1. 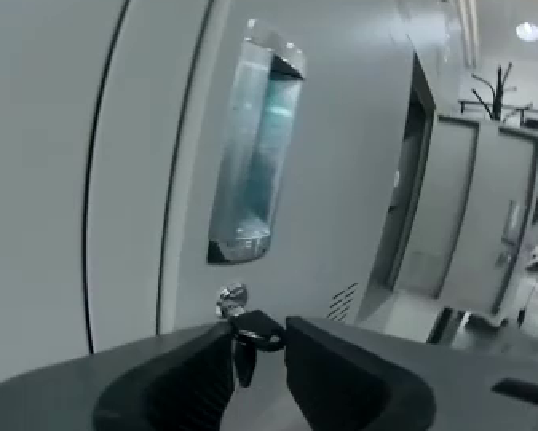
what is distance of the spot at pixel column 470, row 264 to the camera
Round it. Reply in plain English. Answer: 44 centimetres from the camera.
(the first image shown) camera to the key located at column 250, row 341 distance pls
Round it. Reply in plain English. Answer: Roughly 10 centimetres.
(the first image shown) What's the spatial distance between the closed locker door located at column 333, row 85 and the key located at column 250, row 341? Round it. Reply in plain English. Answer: Roughly 16 centimetres.
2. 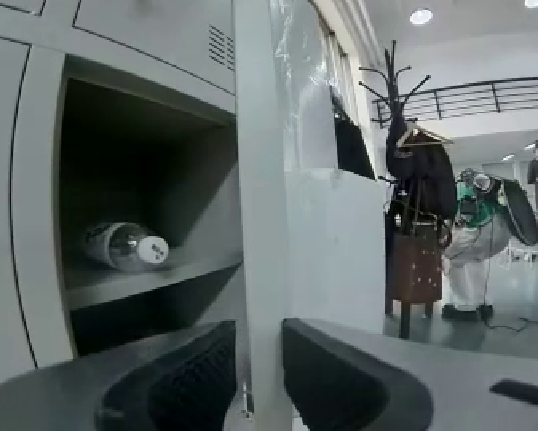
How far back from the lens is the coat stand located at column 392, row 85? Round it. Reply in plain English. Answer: Estimated at 106 centimetres.
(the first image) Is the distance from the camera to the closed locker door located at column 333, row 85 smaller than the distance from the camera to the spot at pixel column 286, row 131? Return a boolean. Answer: False
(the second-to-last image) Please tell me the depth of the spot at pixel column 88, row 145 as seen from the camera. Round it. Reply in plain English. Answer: It's roughly 6 centimetres from the lens.
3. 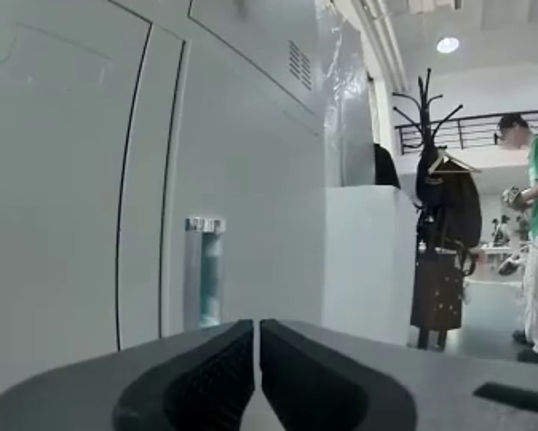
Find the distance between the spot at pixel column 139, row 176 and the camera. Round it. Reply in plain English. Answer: Estimated at 14 centimetres.
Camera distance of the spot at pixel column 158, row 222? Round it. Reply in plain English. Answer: Maybe 16 centimetres.
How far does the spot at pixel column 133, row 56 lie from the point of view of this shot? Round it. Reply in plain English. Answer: The depth is 13 centimetres.
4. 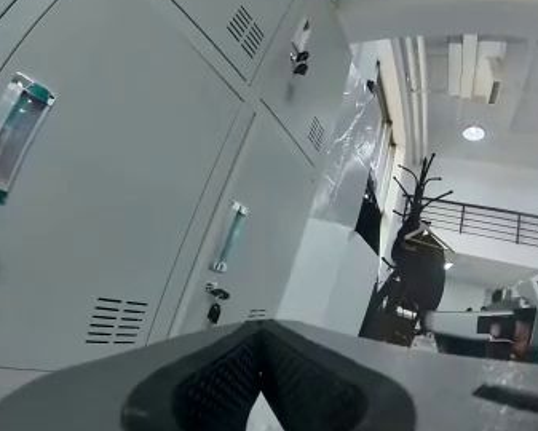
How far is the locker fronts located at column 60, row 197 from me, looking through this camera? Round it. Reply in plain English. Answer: About 18 centimetres from the camera.
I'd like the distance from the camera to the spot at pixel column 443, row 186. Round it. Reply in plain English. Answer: I'd estimate 533 centimetres.
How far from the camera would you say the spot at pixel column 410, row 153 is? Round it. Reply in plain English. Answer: Close to 576 centimetres.
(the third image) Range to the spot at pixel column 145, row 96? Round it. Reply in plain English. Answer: Estimated at 14 centimetres.
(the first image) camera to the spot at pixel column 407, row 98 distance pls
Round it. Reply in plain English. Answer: The camera is 27 centimetres from the spot at pixel column 407, row 98.
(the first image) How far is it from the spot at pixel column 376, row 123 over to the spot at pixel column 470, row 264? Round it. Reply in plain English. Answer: Close to 45 centimetres.
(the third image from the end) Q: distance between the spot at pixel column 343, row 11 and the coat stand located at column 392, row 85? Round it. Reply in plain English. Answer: That's roughly 426 centimetres.
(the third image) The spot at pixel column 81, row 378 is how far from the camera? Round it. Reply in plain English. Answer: It's 5 centimetres away.
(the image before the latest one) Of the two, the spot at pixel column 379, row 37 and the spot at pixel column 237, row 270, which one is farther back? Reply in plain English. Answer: Probably the spot at pixel column 379, row 37.
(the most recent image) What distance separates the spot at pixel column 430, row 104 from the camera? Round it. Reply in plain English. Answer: Close to 451 centimetres.
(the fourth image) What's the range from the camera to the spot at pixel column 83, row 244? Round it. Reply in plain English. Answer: Around 20 centimetres.
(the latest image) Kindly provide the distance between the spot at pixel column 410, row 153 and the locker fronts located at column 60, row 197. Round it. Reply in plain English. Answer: approx 701 centimetres
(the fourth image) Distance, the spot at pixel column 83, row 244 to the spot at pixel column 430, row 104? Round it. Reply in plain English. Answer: About 625 centimetres.
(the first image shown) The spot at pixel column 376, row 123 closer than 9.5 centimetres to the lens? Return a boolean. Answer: False
